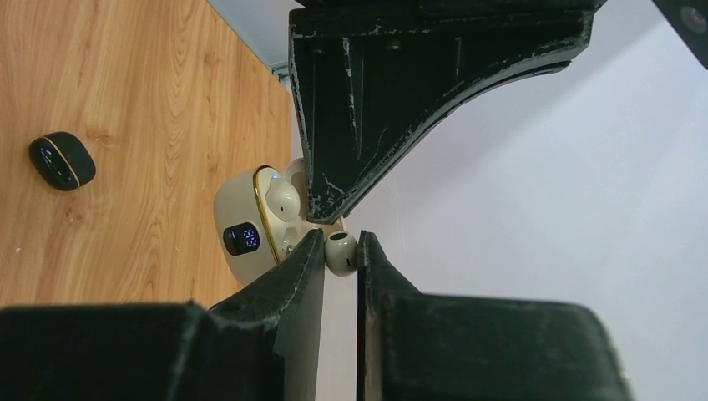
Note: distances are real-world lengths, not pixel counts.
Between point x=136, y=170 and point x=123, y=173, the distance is 0.018 metres.
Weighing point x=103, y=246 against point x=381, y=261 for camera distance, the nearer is point x=381, y=261.
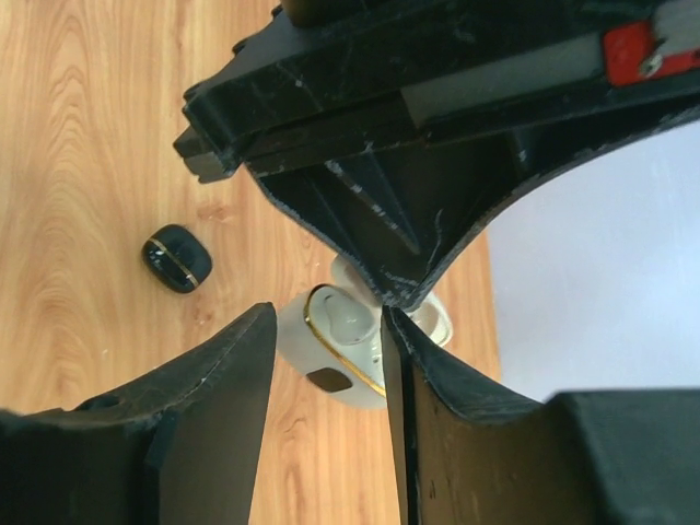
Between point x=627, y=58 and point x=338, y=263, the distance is 0.108 metres.
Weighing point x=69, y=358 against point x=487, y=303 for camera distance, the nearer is point x=69, y=358.
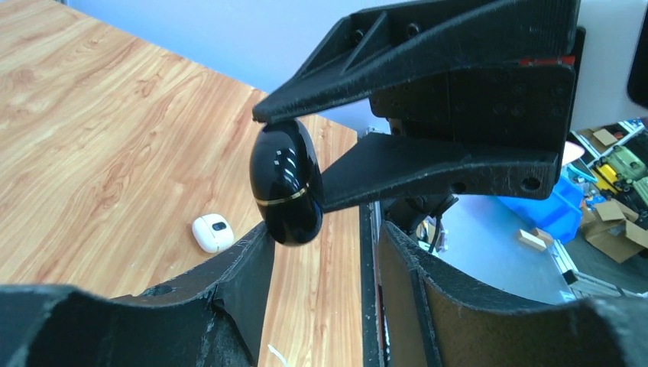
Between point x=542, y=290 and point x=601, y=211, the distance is 3.236 metres.
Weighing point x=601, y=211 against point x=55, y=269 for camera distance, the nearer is point x=55, y=269.
